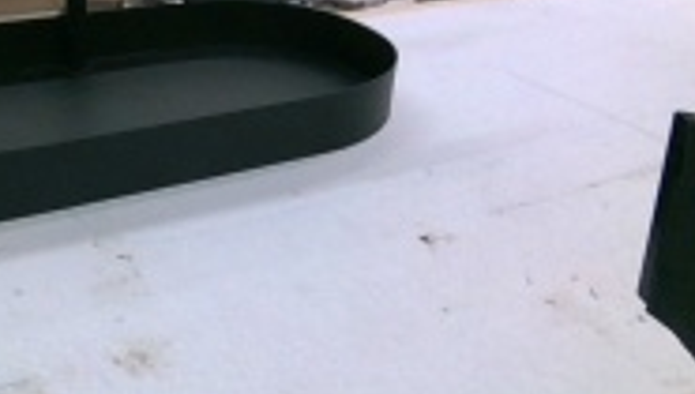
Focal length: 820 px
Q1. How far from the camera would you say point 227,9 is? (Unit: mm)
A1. 481

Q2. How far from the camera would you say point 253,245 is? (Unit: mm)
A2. 310

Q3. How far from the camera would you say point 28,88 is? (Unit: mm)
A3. 416

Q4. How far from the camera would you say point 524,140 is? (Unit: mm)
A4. 416

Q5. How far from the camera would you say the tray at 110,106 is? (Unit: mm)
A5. 405

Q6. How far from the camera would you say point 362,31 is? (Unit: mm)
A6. 459

